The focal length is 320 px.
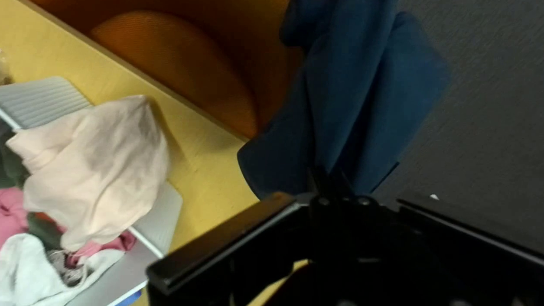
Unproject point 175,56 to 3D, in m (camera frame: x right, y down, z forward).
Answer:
(-0.228, -0.229, 0.753)

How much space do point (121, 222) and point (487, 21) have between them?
4.648ft

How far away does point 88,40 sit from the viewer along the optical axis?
18.23 inches

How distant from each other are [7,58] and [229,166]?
34.8 centimetres

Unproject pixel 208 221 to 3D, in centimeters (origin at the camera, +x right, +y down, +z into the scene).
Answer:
(-11.3, 12.3, 56.9)

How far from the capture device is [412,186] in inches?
58.23

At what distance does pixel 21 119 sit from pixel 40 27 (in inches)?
6.63

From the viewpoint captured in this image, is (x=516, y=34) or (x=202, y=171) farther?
(x=516, y=34)

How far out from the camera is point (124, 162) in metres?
0.37

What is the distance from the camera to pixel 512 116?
134.6 cm

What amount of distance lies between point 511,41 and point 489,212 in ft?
2.61

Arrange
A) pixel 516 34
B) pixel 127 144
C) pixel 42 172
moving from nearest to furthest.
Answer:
pixel 42 172 < pixel 127 144 < pixel 516 34

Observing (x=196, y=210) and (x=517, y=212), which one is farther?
(x=517, y=212)

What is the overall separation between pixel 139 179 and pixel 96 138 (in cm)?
6.5

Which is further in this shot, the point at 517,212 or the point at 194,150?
the point at 517,212

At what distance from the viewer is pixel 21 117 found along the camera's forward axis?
0.35m

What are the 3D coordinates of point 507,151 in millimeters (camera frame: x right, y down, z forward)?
(1046, -5, 1412)

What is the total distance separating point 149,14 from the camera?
71.0 cm

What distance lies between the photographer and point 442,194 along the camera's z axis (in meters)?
1.50

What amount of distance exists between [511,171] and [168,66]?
1535 mm

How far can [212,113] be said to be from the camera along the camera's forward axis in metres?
0.81

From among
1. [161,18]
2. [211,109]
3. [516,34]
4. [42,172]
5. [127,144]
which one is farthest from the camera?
[516,34]

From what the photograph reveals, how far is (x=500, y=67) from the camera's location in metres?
1.27
